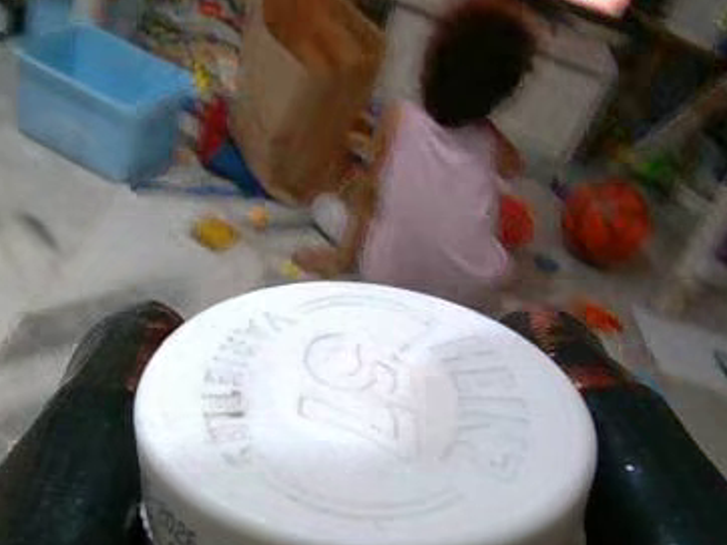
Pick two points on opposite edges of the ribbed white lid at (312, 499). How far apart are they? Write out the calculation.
Physical span: about 3.4 cm
Edges: (140, 474), (583, 540)
Span in pixels = sqrt((583 - 140)^2 + (540 - 474)^2) = 448 px
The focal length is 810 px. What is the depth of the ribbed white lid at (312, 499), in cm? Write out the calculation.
Distance from the camera = focal length * physical span / span in pixels = 810 * 3.4 / 448 = 6.1 cm
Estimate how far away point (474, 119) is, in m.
1.253
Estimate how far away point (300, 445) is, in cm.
6.2
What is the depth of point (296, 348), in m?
0.072
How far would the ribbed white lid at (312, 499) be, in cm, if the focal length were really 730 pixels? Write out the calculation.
Distance from the camera = focal length * physical span / span in pixels = 730 * 3.4 / 448 = 5.5 cm
